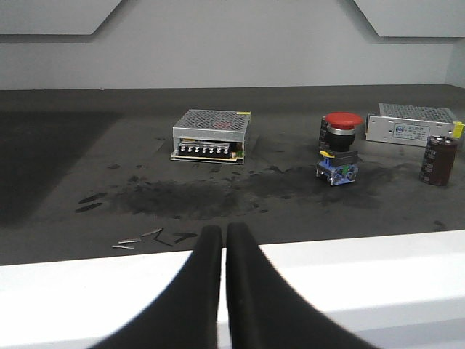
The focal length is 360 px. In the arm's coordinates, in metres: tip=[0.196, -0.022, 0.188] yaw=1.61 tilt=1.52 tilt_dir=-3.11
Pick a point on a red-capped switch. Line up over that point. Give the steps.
Red-capped switch: at (339, 147)
Spot straight below the gripper: below the picture
Gap right in the picture ≈ 0.136 m
Gap up in the picture ≈ 0.270 m
Picture right, in the arm's axes = (cos(yaw), sin(yaw)) = (cos(1.61), sin(1.61)) = (-0.039, 0.999)
Picture up, in the arm's axes = (-sin(yaw), cos(yaw)) = (-0.999, -0.039)
Move = gap right · picture right + gap up · picture up = 0.136 · (-0.039, 0.999) + 0.270 · (-0.999, -0.039) = (-0.275, 0.125) m
Target = tip + move = (0.196, -0.022) + (-0.275, 0.125) = (-0.079, 0.103) m
Distance to move = √((-0.275)² + 0.125²) = 0.302 m
Lined up before the move (within 0.02 m)? 0.302 ≥ 0.02, so no
